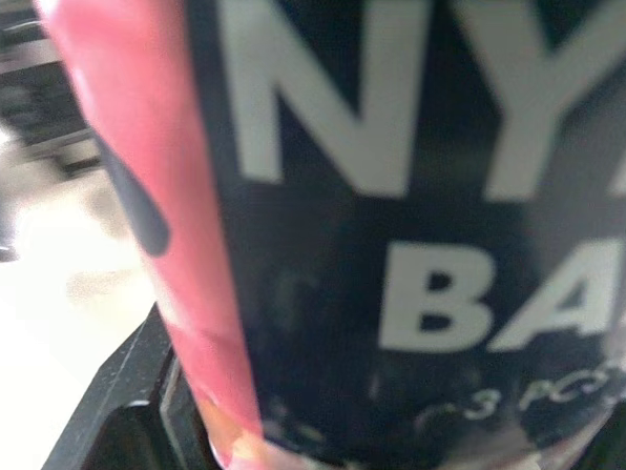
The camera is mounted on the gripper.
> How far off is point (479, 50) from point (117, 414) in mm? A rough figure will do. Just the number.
62
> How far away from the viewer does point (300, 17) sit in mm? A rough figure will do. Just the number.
36
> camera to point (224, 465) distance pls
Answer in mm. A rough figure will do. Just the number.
65
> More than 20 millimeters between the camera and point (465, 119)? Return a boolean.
true
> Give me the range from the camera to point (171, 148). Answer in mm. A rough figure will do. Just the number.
45
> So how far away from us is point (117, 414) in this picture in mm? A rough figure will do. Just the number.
56
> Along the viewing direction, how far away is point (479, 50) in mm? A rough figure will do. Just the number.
37
